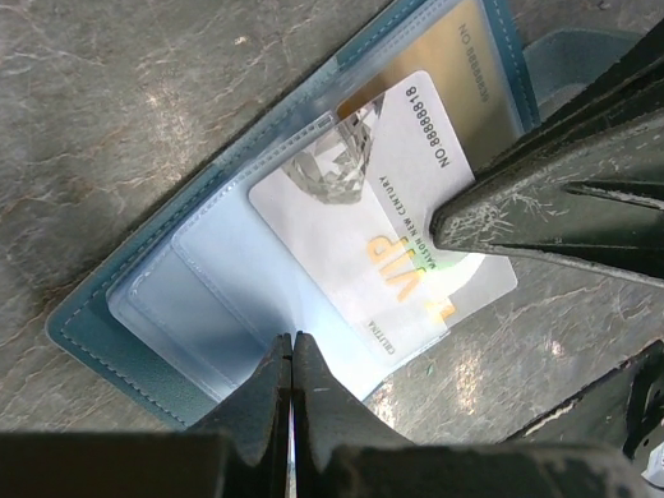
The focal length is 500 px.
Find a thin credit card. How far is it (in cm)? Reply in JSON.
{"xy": [349, 204], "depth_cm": 13.9}
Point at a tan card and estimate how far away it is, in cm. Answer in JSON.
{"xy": [453, 51], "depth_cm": 14.6}
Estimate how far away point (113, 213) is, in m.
0.121
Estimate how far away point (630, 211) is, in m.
0.135
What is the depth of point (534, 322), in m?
0.226
